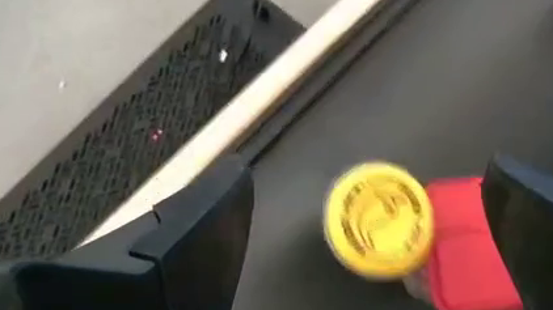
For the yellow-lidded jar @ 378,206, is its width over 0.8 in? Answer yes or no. yes
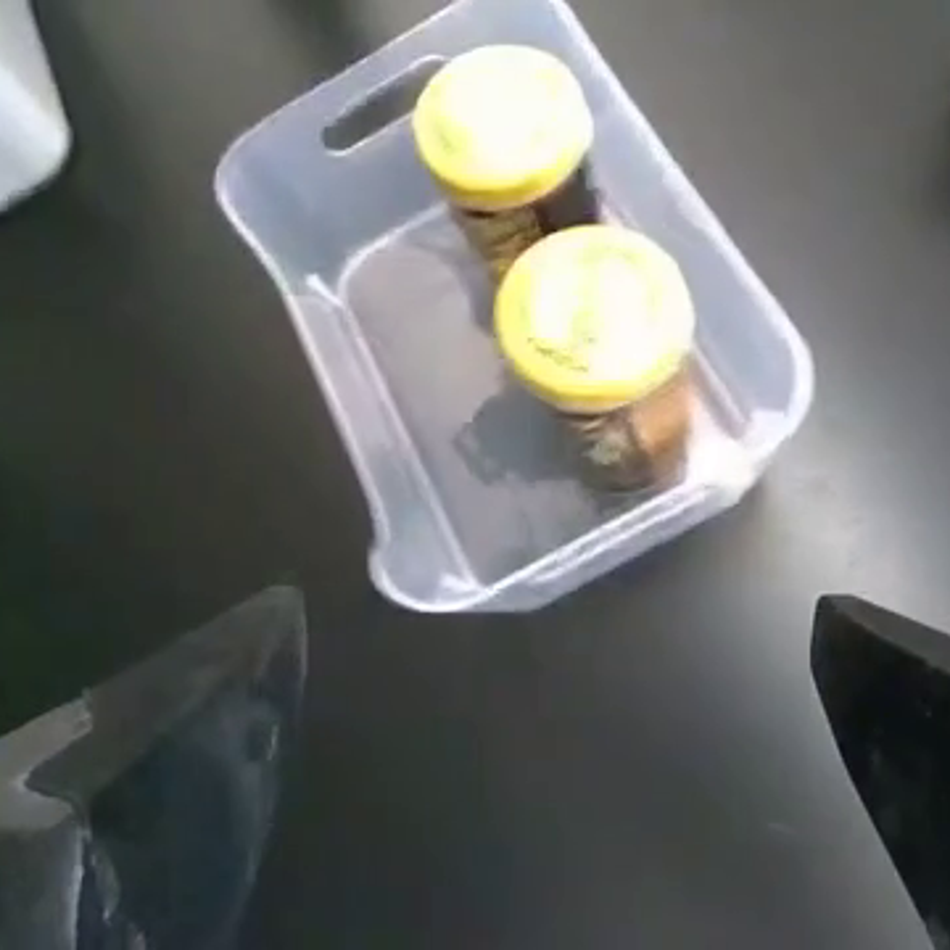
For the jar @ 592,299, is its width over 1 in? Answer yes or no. yes
